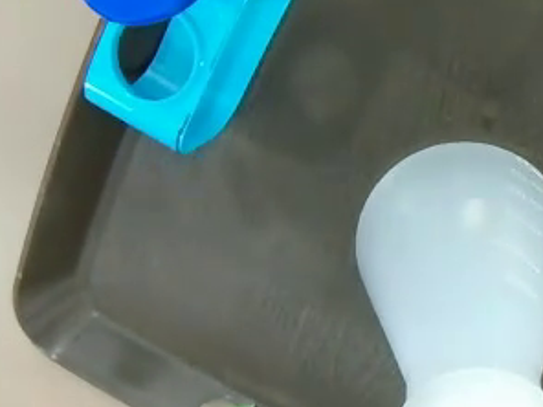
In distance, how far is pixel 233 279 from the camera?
0.295 metres

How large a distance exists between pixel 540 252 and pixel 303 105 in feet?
0.357

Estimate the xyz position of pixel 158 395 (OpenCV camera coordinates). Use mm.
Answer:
(-56, 91, 309)

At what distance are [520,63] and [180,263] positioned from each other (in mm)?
168

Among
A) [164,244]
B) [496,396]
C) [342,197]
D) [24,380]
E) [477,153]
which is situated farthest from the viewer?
[24,380]

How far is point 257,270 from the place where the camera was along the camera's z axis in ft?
0.952

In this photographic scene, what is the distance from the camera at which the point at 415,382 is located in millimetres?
153

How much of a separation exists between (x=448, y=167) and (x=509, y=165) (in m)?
0.026

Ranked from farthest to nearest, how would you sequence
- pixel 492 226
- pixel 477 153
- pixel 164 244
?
pixel 164 244 > pixel 477 153 > pixel 492 226

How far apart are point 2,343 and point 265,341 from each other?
157 mm

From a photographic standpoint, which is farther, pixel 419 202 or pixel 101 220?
pixel 101 220

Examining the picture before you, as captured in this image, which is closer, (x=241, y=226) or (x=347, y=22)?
(x=347, y=22)

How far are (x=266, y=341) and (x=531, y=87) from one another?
0.161m

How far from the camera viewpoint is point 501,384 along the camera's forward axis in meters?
0.136

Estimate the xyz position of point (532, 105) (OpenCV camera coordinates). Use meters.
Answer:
(0.099, -0.038, 0.239)

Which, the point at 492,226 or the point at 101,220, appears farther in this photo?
the point at 101,220

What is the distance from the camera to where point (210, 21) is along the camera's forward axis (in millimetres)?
201

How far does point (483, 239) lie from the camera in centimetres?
19.3

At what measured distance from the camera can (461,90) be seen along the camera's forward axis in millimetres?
244

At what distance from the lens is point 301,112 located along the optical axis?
262mm

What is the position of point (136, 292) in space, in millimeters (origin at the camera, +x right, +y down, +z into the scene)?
(-64, 41, 310)

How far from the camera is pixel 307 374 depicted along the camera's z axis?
0.995 feet

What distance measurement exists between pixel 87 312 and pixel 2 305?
0.060m
